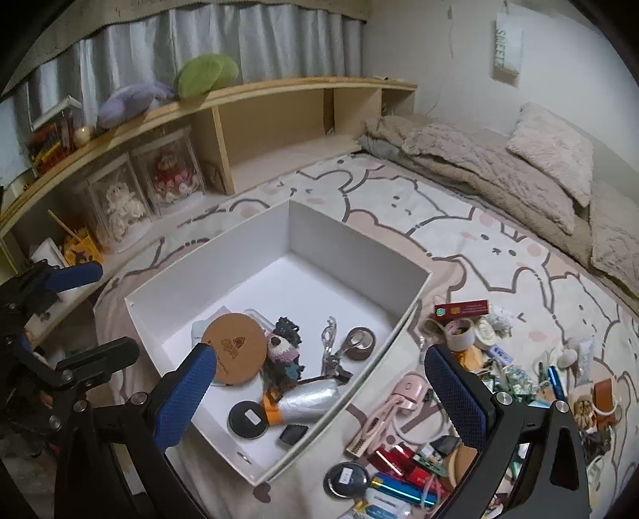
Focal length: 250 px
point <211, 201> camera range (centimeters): 57.9
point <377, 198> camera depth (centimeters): 63.8
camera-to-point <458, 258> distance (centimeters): 48.0
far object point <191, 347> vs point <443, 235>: point <443, 235>
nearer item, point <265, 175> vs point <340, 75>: point <265, 175>
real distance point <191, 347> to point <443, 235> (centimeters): 56.9
